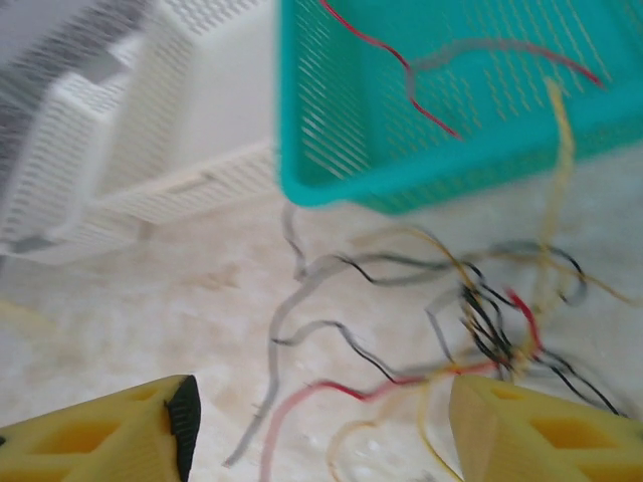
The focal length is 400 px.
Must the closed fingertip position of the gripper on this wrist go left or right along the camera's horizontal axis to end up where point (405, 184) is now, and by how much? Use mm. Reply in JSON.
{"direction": "right", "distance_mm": 44}

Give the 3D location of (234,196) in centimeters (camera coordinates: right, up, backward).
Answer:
(-8.8, 4.9, -39.9)

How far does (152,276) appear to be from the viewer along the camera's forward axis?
44.7cm

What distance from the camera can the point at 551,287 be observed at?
0.25 m

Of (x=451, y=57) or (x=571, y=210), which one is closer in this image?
(x=571, y=210)

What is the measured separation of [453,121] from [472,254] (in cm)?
11.7

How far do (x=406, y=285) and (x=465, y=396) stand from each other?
214mm

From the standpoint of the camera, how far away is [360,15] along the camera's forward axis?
0.43m

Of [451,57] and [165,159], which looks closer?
[451,57]

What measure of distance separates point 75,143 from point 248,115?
0.35m

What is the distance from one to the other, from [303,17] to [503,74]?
0.17 meters

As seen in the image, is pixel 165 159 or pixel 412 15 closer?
pixel 412 15

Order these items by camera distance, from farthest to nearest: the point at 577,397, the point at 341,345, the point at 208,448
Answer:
the point at 208,448
the point at 341,345
the point at 577,397

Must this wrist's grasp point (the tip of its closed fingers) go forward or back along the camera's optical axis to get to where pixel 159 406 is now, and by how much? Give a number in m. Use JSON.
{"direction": "back", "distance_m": 0.018}

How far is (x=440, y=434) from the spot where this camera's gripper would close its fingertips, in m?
0.19

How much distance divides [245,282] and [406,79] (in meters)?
0.24

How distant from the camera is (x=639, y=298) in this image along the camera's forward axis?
0.22 m

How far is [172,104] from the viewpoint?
1.763ft

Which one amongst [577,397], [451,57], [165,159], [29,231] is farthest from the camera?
[29,231]

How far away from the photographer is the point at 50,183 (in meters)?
0.58

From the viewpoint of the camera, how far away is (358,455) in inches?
10.51

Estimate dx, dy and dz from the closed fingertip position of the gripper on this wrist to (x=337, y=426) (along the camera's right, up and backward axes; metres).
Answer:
(0.010, -0.094, -0.188)

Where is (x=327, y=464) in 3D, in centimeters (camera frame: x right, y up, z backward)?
(0.4, -15.3, -27.5)

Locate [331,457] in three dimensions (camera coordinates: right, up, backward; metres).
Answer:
(0.006, -0.149, -0.275)

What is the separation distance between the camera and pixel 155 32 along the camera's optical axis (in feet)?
1.74

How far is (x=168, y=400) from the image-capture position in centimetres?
7.8

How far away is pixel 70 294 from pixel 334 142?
429 mm
